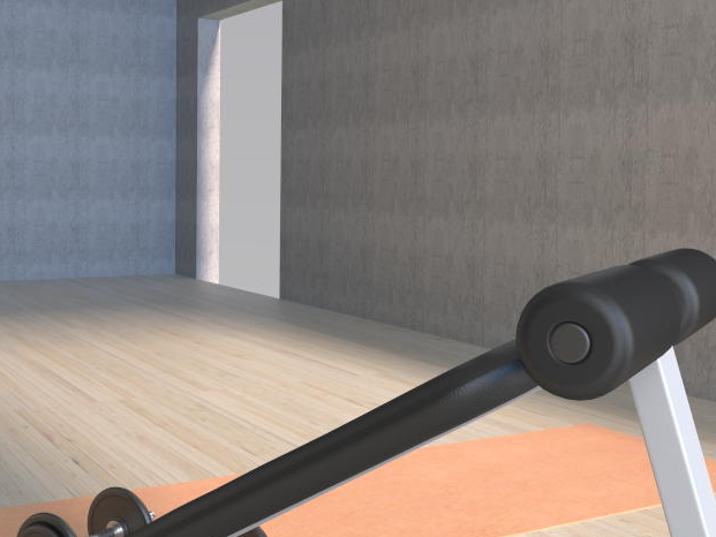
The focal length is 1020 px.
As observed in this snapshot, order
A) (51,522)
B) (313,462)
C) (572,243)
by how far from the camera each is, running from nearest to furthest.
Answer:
(313,462)
(51,522)
(572,243)

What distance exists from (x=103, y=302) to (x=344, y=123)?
76.2 inches

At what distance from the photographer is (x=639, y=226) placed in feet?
13.6

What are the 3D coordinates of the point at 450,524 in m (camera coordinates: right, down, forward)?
(0.22, 0.60, 2.45)

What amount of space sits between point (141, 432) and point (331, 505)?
3.02 ft

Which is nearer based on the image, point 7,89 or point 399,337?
point 399,337

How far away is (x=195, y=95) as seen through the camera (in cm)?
798

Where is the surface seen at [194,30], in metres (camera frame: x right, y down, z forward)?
(-1.29, -1.88, 7.96)

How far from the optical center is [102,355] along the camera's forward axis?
181 inches

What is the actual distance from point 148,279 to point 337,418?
188 inches

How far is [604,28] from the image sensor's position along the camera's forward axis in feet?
14.0

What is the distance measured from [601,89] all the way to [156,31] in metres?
4.86

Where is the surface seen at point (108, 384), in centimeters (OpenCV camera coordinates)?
(-97, 45, 397)

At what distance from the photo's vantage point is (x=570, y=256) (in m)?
4.50

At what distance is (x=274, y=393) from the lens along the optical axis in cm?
387

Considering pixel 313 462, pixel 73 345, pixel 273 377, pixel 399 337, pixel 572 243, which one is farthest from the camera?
pixel 399 337

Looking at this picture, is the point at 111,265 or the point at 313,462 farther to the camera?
the point at 111,265

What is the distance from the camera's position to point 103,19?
313 inches

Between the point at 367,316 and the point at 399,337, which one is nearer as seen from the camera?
the point at 399,337

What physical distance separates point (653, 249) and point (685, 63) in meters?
0.73

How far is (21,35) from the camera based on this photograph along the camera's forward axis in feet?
25.0

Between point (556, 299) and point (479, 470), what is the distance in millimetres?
2276

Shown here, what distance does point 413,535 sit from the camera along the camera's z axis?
238 centimetres
